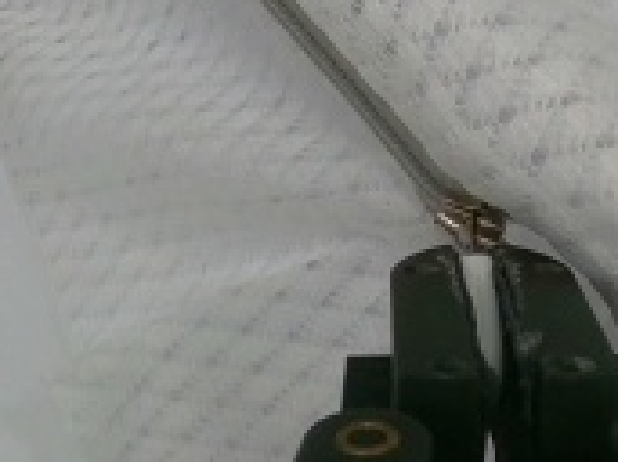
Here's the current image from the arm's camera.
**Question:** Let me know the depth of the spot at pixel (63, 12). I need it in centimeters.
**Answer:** Roughly 18.9 cm.

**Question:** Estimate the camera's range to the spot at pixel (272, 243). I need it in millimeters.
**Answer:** Roughly 138 mm.

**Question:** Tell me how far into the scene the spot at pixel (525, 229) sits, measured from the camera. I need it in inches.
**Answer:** Roughly 4.1 in.

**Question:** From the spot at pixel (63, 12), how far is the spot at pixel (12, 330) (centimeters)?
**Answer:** Roughly 7.4 cm.

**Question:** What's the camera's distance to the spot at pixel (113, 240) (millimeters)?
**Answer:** Roughly 155 mm.

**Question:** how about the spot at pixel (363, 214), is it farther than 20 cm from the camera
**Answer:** No.

